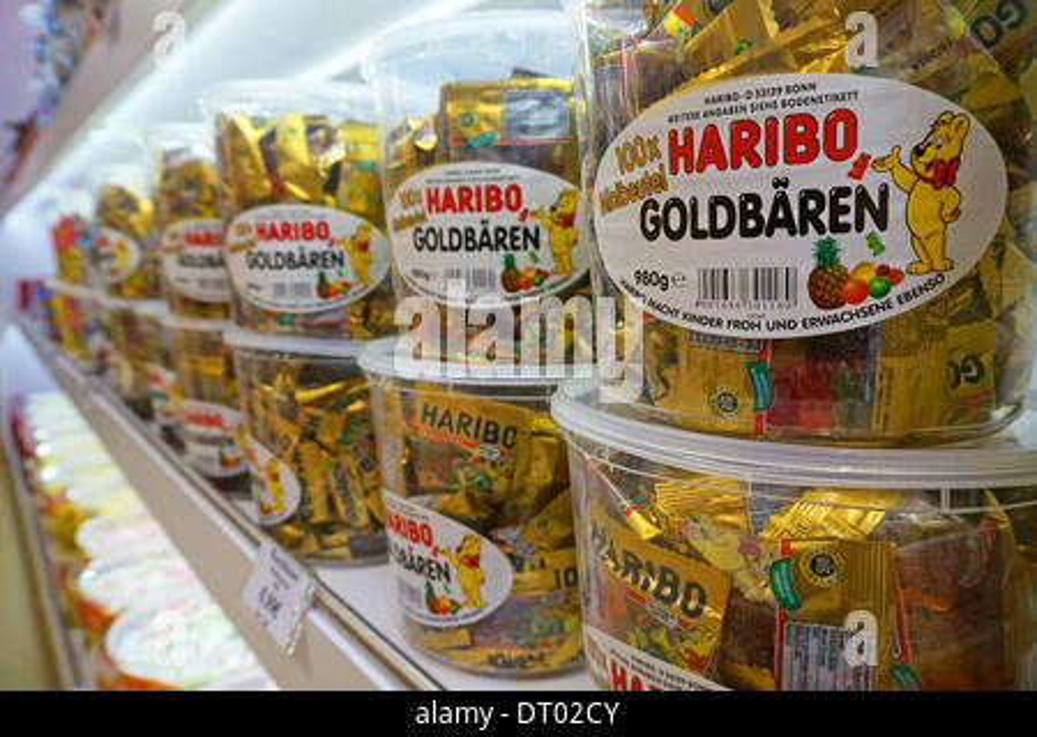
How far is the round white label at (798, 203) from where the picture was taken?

Approx. 40.3 centimeters.

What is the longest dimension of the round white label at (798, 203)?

Approx. 15.8 centimeters.

